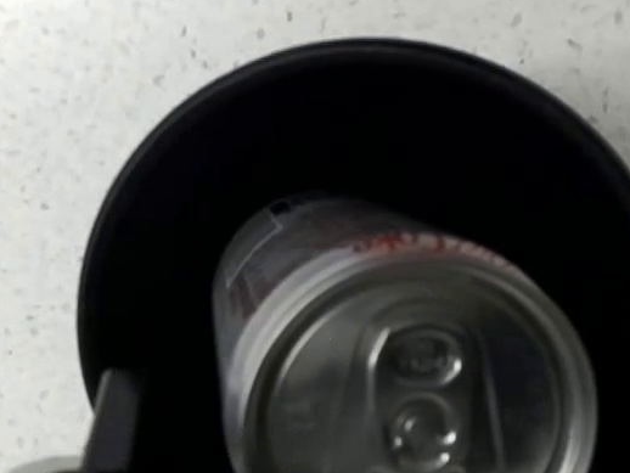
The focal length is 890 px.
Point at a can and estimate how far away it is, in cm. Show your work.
Pixel: (404, 367)
Opposite edges: (223, 396), (593, 382)
Size in pixels = √((593 − 223)² + (396 − 382)²) = 370 px
Physical size ≈ 5.6 cm
Distance = focal length × physical size ÷ size in pixels = 890 × 5.6 ÷ 370 = 13.5 cm
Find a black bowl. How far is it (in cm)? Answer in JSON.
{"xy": [388, 122], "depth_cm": 16.6}
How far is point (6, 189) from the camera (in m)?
0.252
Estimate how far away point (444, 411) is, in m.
0.136
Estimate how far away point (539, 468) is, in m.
0.137
